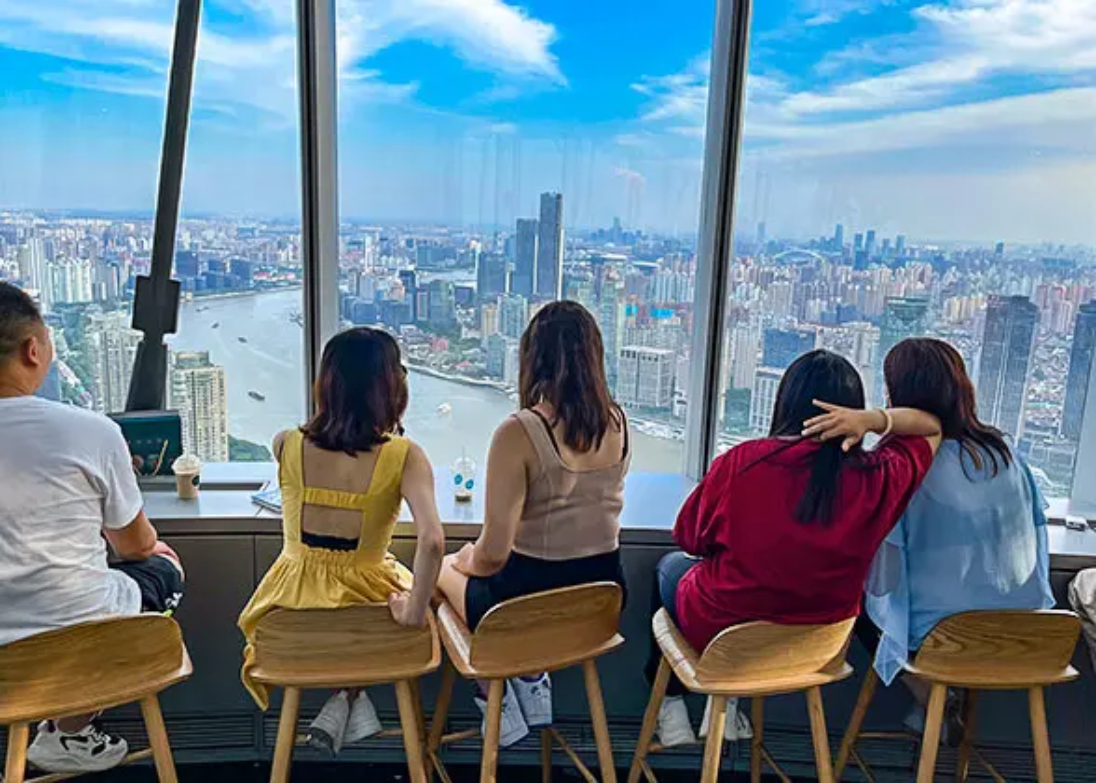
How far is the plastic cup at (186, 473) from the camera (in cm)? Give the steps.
Edge pixels: (184, 453), (192, 499)
Actual size ≈ 12.9 cm
Size in pixels = √((192 - 184)² + (499 - 453)²) = 47 px
Focal length ≈ 860 px
Distance = focal length × actual size / size in pixels = 860 × 12.9 / 47 = 236.0 cm
